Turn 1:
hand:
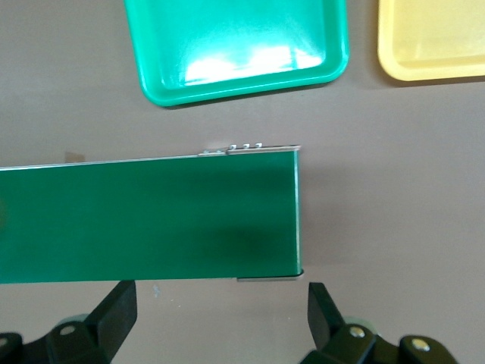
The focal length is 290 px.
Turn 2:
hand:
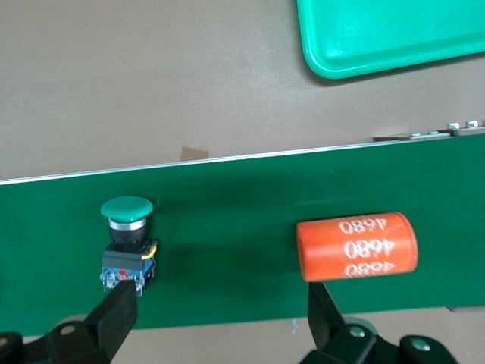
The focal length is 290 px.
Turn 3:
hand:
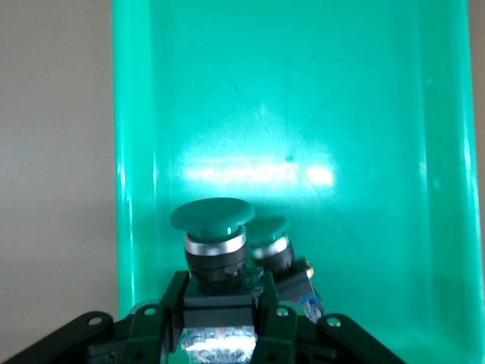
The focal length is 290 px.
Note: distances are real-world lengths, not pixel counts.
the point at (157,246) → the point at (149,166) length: 61 mm
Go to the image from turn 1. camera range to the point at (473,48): 347 mm
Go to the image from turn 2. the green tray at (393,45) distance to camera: 285 mm
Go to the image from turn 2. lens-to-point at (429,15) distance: 280 mm
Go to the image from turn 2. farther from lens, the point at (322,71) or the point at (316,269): the point at (322,71)
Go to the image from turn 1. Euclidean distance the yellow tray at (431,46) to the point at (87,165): 431 mm
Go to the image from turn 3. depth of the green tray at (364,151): 226 mm
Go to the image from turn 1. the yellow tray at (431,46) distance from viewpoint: 350 mm
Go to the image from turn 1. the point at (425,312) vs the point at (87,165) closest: the point at (87,165)
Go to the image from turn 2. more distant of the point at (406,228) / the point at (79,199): the point at (79,199)
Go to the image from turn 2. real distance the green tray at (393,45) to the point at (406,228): 184 mm
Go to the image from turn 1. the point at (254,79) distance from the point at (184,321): 370 mm
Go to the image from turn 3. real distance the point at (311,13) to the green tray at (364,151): 115 mm
